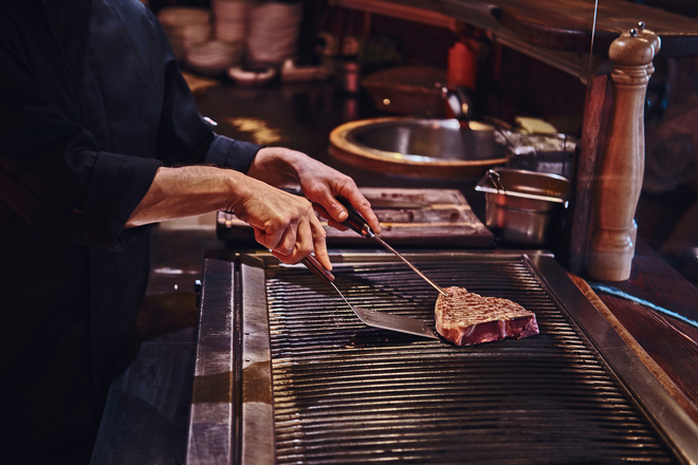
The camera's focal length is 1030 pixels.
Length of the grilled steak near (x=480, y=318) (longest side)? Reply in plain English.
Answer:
At its longest, the grilled steak near (x=480, y=318) measures roughly 0.14 m.
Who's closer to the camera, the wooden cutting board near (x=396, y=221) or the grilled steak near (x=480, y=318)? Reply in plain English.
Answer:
Weighing the wooden cutting board near (x=396, y=221) against the grilled steak near (x=480, y=318) for camera distance, the nearer is the grilled steak.
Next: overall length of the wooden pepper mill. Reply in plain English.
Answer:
Based on the photo, the length of the wooden pepper mill is estimated at 0.38 m.
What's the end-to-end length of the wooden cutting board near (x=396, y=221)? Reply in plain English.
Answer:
End to end, the wooden cutting board near (x=396, y=221) spans about 0.44 m.
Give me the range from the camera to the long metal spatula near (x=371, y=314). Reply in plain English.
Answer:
The long metal spatula near (x=371, y=314) sits 1.41 m from the camera.
